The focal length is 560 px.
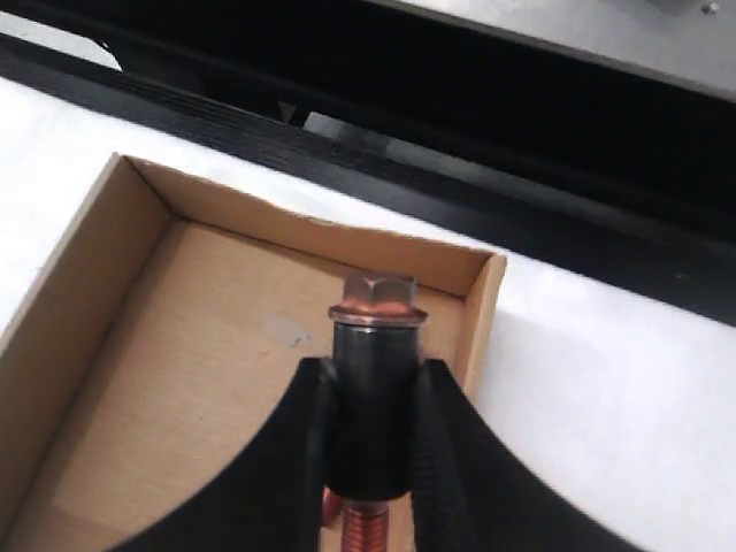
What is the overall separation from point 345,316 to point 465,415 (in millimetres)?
32

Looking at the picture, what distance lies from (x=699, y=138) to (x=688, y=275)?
67mm

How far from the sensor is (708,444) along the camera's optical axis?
0.734 feet

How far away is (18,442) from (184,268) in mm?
89

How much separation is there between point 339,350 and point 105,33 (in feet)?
0.84

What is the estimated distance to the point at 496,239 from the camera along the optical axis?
261 millimetres

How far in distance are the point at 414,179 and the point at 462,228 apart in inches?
1.38

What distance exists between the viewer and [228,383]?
0.756 ft

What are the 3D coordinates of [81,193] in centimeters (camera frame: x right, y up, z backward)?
(-14.2, 2.8, -27.0)

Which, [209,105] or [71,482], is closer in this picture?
[71,482]

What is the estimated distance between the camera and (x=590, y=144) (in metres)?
0.24

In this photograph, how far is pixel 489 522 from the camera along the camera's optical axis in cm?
6.8

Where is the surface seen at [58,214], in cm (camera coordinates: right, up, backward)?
(-15.0, 1.8, -26.6)

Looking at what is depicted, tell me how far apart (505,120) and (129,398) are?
19.6cm

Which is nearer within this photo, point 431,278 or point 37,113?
point 431,278

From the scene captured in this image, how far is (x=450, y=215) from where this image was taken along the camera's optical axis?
0.874ft

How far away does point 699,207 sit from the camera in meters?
0.24

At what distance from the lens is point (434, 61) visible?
239 mm

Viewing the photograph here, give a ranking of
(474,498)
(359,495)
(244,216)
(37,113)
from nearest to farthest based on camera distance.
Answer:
(474,498) → (359,495) → (244,216) → (37,113)

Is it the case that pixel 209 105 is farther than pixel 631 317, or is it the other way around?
pixel 209 105

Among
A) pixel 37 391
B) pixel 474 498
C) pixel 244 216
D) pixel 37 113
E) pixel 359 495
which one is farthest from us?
pixel 37 113

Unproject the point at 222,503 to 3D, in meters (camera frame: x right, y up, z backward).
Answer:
(-0.019, -0.030, -0.068)

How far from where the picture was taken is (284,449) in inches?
3.26
